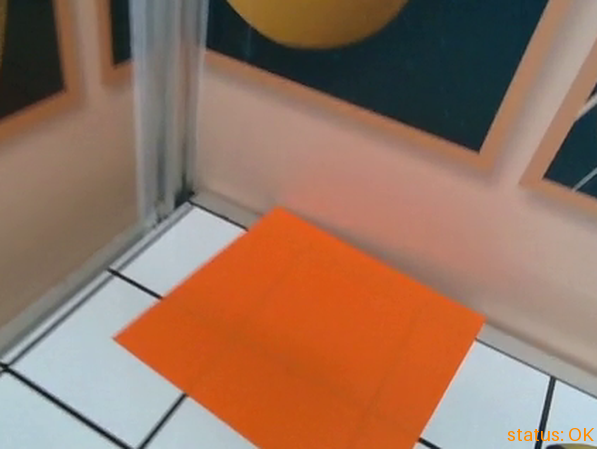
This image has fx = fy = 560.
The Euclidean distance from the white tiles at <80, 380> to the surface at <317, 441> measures 146 mm.
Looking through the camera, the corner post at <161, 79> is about 417 mm away.
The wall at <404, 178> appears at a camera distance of 403 mm.
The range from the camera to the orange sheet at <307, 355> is 367 mm.
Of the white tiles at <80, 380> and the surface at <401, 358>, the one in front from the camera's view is the white tiles at <80, 380>.
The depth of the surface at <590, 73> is 322 mm.
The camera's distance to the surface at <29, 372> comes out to 322 mm.
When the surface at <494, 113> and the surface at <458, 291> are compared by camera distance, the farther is the surface at <458, 291>.
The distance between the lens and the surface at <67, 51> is 350 mm.
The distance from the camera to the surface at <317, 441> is 320 mm.
